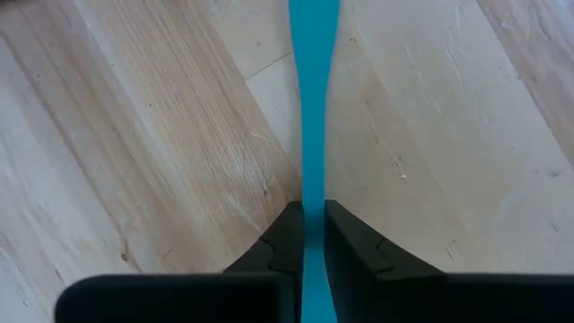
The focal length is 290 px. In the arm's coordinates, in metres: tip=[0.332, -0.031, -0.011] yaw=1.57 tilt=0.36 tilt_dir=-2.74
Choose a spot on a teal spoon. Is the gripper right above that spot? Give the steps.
Teal spoon: at (313, 108)
Going straight down, the gripper lands at: (316, 213)
Error right in the image ≈ -0.001 m
Error up in the image ≈ 0.040 m
Image right, in the arm's axes = (cos(yaw), sin(yaw)) = (cos(1.57), sin(1.57)) = (0.001, 1.000)
Image up, in the arm's axes = (-sin(yaw), cos(yaw)) = (-1.000, 0.001)
Move = error right × image right + error up × image up = -0.001 × (0.001, 1.000) + 0.040 × (-1.000, 0.001) = (-0.040, -0.001) m
New position = tip + move = (0.332, -0.031) + (-0.040, -0.001) = (0.292, -0.032) m
Length of the move = √((-0.040)² + (-0.001)²) = 0.040 m
Lined up (within 0.02 m)? 0.040 ≥ 0.02, so no
